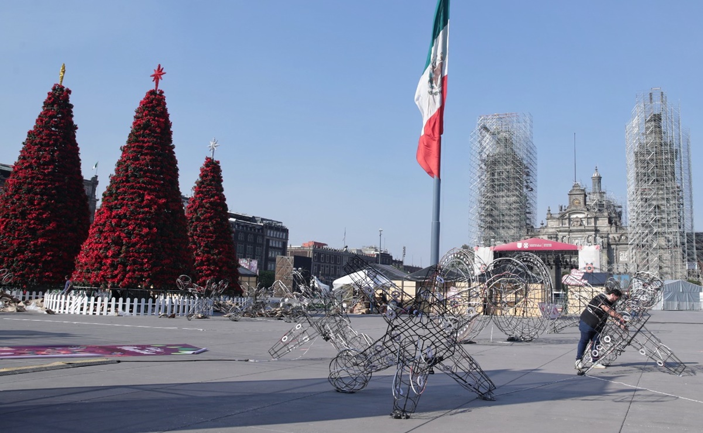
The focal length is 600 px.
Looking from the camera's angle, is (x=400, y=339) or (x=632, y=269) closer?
(x=400, y=339)

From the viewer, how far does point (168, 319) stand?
70.1 feet

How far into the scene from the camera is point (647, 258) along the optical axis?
7794 centimetres

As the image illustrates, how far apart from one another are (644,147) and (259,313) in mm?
69789

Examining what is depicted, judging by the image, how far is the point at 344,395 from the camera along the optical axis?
278 inches

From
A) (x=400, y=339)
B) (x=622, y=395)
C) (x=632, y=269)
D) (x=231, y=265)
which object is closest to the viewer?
(x=400, y=339)

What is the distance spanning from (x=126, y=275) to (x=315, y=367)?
53.1 feet

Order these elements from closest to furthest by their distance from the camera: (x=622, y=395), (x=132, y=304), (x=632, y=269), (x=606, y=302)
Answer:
(x=622, y=395)
(x=606, y=302)
(x=132, y=304)
(x=632, y=269)

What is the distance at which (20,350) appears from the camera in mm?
10156

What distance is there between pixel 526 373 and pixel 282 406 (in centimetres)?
503

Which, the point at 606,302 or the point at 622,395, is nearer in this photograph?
the point at 622,395

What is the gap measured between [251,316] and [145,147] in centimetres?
825

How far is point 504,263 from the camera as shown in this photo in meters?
17.1

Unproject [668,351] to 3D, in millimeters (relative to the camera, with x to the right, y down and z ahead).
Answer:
(5346, 2284, 10102)

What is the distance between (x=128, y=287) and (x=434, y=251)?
521 inches

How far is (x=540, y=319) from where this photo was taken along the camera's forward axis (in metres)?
17.5

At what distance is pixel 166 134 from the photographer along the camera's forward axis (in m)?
25.8

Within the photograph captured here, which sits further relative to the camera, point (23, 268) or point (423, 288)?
point (23, 268)

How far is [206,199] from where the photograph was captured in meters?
29.8

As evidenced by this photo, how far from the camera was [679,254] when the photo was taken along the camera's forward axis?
76.2 metres

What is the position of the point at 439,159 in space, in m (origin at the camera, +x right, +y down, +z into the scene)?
(2.66, -1.72, 18.03)

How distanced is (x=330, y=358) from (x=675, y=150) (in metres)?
79.5

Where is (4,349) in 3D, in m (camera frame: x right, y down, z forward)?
(-5.90, 2.26, 10.20)
